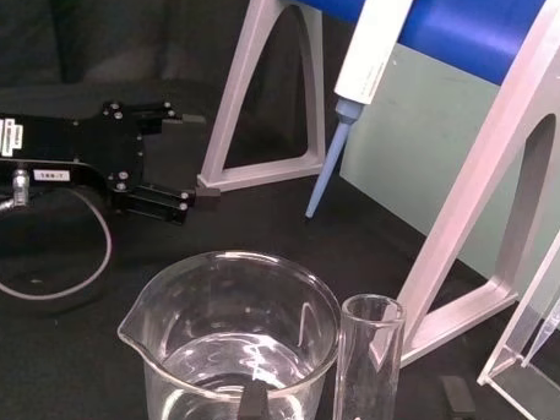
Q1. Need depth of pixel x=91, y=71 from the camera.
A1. 0.765m from the camera.

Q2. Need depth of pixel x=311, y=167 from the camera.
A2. 0.601m from the camera.

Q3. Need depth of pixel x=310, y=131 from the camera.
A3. 0.587m from the camera.

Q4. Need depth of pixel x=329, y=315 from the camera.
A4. 0.232m from the camera.

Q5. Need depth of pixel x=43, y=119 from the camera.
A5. 0.346m from the camera.

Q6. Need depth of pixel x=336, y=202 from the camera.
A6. 0.556m from the camera.

